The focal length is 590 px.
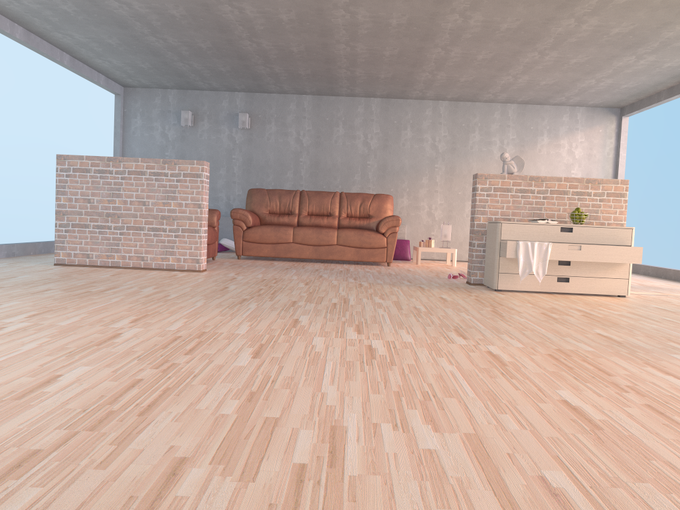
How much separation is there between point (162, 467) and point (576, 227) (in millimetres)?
4553

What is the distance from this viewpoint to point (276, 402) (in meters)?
1.76

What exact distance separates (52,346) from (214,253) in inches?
189

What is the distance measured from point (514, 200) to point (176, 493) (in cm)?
488

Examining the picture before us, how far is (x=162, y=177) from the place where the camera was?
5.57 meters

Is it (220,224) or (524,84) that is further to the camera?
(220,224)

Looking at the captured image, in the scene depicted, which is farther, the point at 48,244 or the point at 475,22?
the point at 48,244

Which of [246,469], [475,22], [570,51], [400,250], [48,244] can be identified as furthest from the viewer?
[400,250]

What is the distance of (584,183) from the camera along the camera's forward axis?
5495mm

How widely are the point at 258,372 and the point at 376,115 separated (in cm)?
752

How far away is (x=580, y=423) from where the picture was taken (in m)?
1.69

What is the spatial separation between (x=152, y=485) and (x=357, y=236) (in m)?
6.33

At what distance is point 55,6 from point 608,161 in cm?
773

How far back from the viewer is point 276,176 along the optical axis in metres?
9.19

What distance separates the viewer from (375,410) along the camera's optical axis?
173 cm

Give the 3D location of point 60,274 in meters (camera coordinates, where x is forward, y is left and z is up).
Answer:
(4.88, 2.32, -0.16)

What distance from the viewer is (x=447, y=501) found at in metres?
1.18

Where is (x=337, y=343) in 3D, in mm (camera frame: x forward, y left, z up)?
(2636, 13, -397)

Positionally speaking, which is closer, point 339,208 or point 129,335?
point 129,335

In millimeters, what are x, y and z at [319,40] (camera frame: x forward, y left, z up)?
(6301, 224, 2299)

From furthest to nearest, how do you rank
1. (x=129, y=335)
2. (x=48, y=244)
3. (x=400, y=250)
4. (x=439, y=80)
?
(x=400, y=250)
(x=439, y=80)
(x=48, y=244)
(x=129, y=335)

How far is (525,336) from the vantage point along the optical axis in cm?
303

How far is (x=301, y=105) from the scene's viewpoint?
912 centimetres
